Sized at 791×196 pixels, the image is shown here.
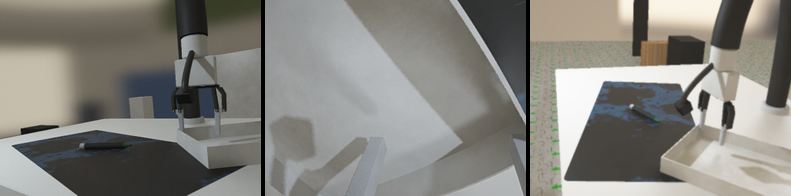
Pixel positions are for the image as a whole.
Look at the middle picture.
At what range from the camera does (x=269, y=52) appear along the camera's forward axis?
126 millimetres

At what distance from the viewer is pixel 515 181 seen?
6.11 inches

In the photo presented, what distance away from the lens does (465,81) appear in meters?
0.106

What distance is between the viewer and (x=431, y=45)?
0.327 ft

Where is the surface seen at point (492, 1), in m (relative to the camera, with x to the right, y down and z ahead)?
(0.048, -0.050, 0.082)

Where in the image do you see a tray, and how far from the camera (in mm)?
(350, 56), 113 mm

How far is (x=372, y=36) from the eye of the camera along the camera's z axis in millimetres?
104

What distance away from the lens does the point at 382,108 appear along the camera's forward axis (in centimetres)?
12.8

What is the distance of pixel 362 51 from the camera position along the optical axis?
0.360 feet

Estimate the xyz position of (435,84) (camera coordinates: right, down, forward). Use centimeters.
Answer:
(2.3, -0.8, 11.1)

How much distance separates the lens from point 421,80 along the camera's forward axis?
4.40 inches
